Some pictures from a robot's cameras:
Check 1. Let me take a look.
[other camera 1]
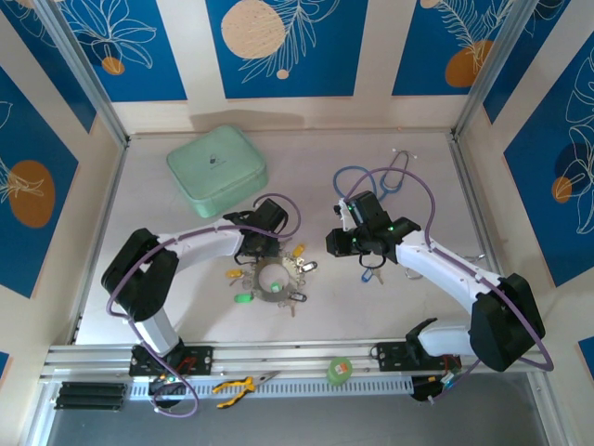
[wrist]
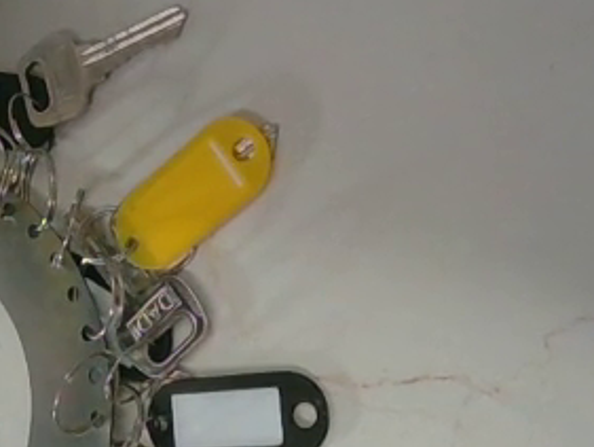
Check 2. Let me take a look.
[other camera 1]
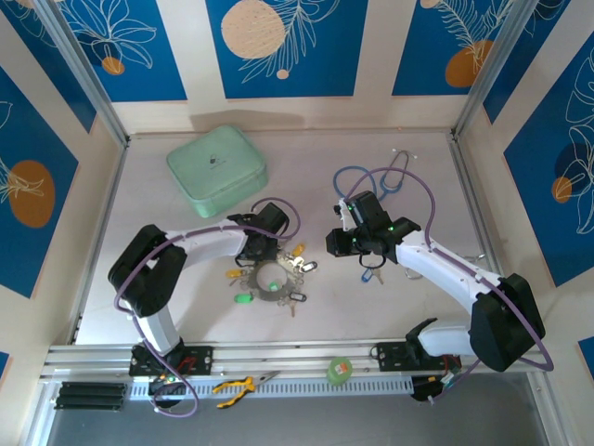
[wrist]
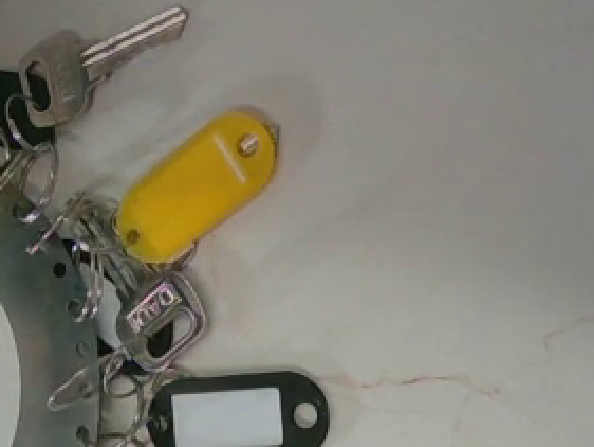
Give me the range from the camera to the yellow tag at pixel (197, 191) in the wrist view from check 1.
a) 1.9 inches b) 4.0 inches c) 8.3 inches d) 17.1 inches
c)

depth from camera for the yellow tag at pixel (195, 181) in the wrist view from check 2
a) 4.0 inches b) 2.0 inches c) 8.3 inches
c)

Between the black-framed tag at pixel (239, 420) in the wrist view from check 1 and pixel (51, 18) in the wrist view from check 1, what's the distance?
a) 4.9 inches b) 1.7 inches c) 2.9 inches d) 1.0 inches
a)

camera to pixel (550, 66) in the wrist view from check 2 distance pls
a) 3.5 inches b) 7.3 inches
b)

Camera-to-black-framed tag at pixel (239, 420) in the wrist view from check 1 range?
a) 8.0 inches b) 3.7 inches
a)

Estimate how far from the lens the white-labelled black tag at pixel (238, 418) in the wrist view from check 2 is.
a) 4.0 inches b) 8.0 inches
b)

